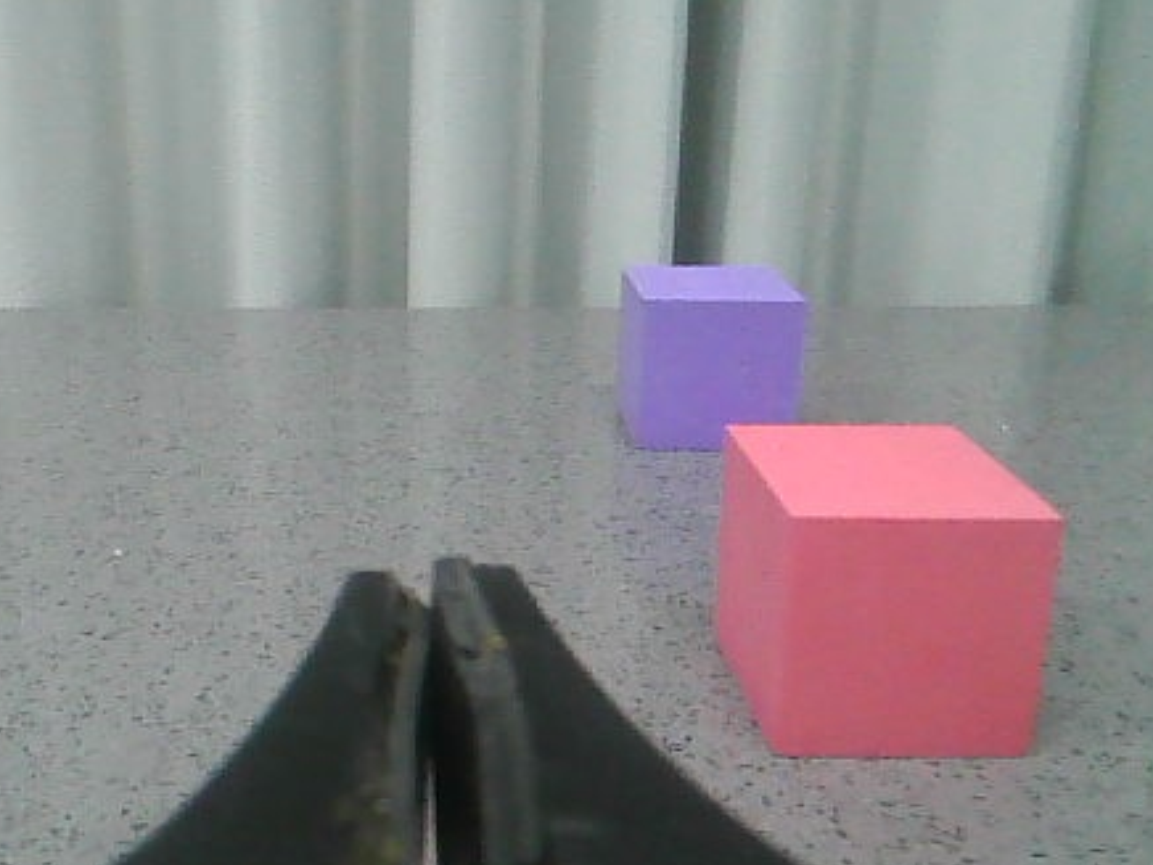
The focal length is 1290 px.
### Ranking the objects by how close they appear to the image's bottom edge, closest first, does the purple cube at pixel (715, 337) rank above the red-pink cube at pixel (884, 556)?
no

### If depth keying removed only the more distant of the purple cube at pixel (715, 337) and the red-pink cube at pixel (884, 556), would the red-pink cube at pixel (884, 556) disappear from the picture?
no

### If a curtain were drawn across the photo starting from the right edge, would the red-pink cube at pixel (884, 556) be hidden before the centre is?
yes

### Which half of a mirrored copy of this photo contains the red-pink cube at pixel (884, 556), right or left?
left

